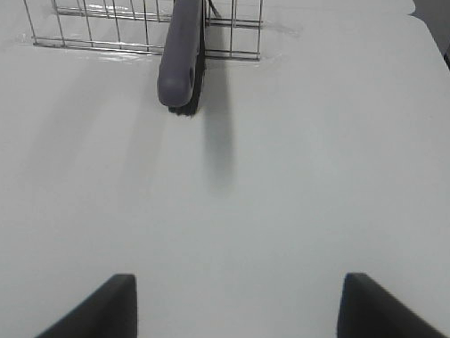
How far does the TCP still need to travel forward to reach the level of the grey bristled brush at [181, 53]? About 295 mm.
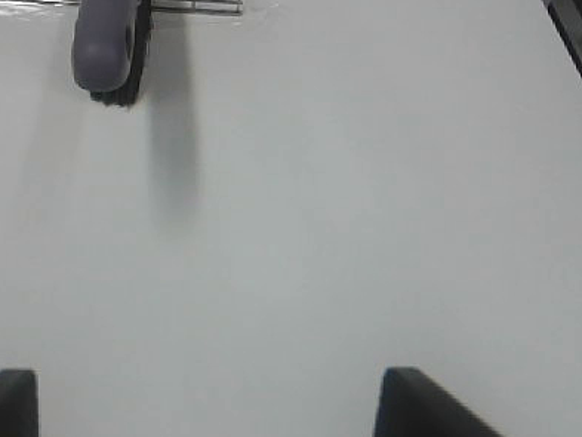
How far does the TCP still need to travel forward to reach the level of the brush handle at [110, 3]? About 294 mm.
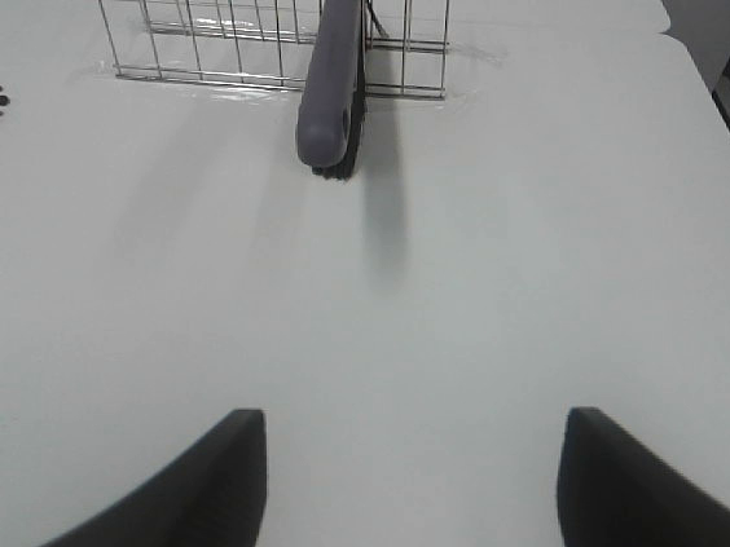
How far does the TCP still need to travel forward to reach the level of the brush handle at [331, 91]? About 294 mm.
